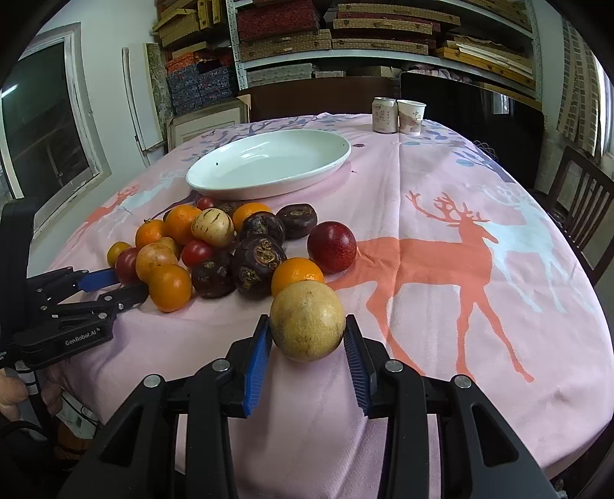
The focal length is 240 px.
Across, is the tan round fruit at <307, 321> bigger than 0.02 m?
Yes
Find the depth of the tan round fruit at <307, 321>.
Approx. 9.6 cm
